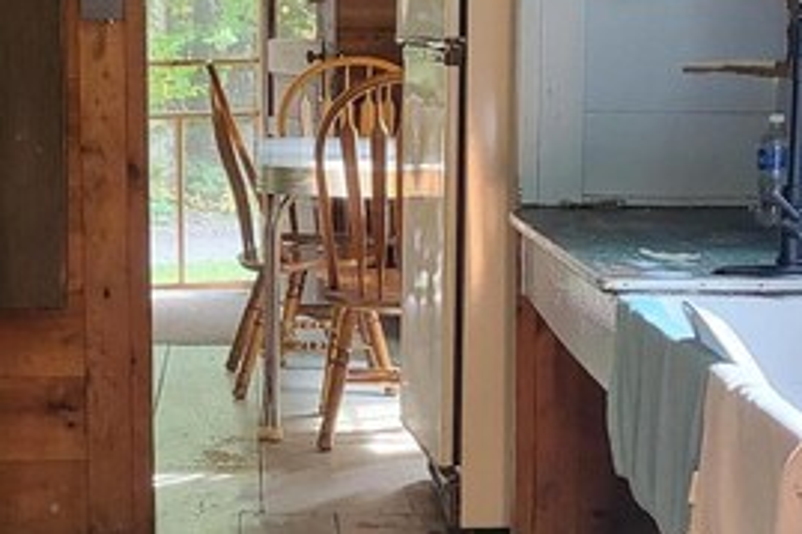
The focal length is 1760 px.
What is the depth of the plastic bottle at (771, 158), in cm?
287.7
